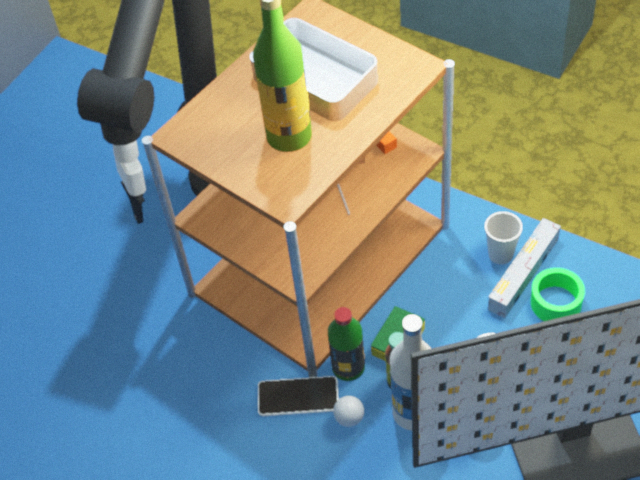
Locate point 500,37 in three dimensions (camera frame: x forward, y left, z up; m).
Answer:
(3.788, -0.598, 0.671)

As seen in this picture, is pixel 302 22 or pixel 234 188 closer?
pixel 234 188

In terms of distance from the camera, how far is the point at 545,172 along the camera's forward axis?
3.566 metres

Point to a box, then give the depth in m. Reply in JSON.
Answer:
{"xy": [523, 268], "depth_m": 2.180}

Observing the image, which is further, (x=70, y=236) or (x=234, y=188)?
(x=70, y=236)

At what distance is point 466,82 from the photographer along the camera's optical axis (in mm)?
3818

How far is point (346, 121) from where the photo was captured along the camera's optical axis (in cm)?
187.9

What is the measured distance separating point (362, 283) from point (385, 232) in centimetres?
13.1

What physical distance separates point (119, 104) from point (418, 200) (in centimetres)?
75.7

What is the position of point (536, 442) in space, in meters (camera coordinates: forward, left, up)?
(2.005, -0.380, -0.355)

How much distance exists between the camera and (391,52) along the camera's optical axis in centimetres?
196.6

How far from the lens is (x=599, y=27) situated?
154.56 inches

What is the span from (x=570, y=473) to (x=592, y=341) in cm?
35.7

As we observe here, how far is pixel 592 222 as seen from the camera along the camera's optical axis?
135.42 inches

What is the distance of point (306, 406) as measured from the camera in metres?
2.082

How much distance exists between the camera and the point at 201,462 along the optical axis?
2040mm

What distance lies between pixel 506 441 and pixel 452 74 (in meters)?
0.628

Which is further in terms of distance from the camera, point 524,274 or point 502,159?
point 502,159

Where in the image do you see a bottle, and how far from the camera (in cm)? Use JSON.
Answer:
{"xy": [281, 82], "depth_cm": 172.0}
